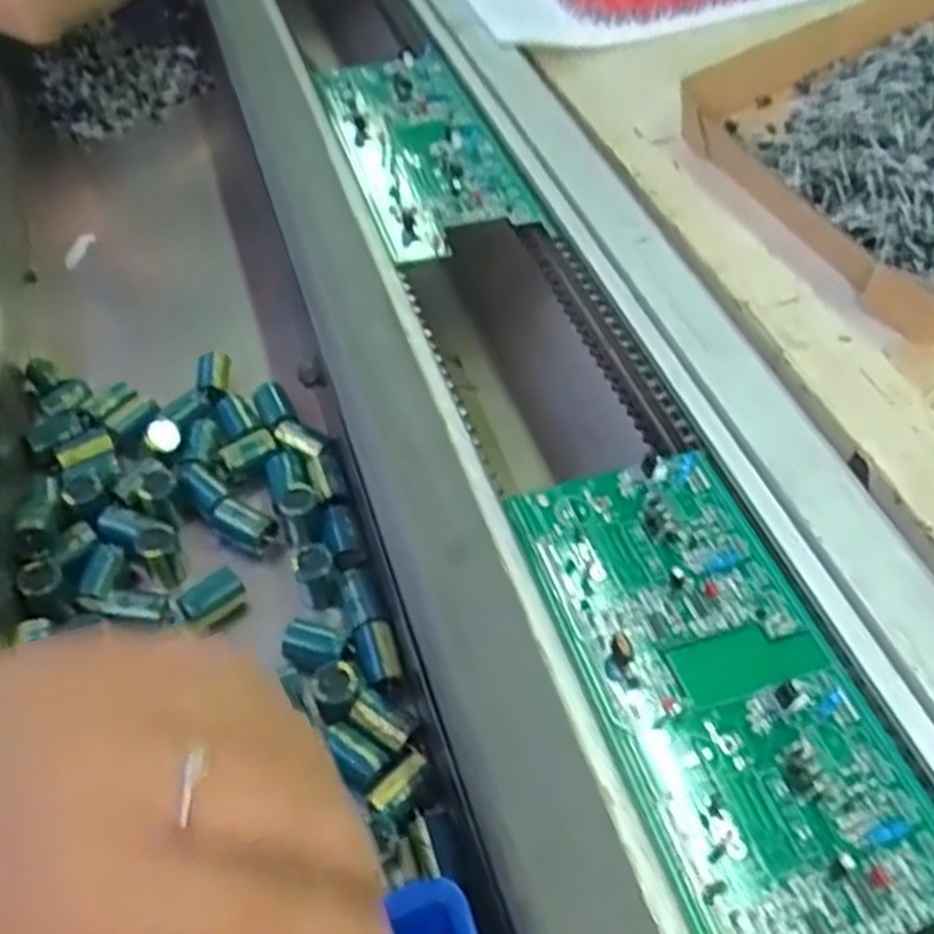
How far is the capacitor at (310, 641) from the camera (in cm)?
37.2
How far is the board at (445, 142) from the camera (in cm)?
54.8
